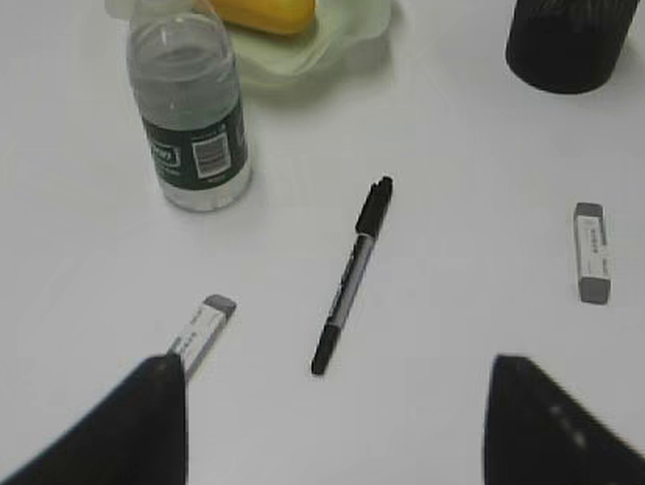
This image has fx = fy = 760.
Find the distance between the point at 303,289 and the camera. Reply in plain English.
The distance from the camera to the point at 303,289 is 44.5 cm.
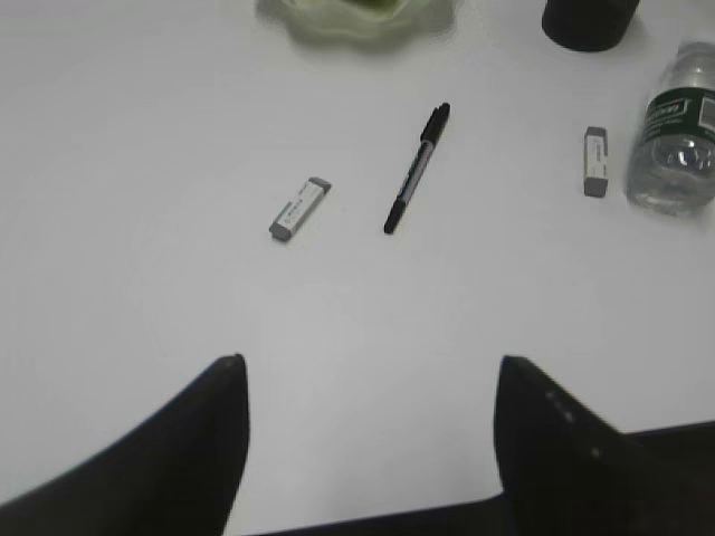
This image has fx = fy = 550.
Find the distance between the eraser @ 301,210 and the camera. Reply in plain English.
The distance from the camera to the eraser @ 301,210 is 40.6 cm.
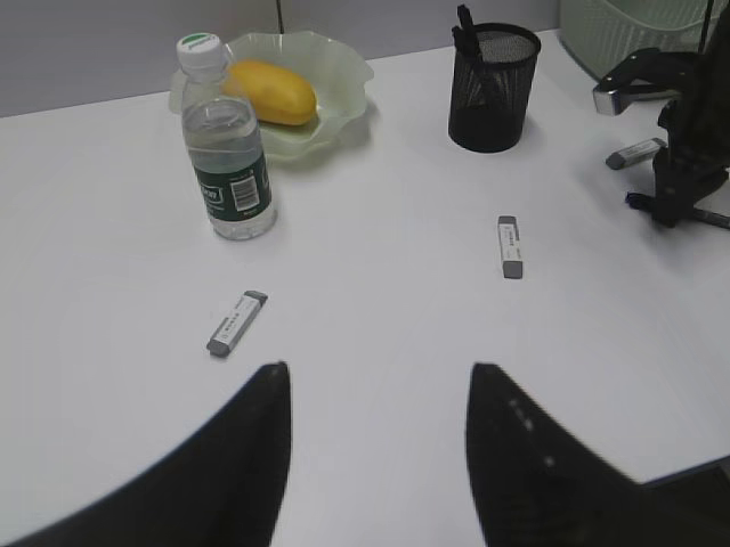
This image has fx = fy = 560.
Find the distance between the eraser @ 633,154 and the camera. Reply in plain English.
The distance from the camera to the eraser @ 633,154 is 56.1 cm.
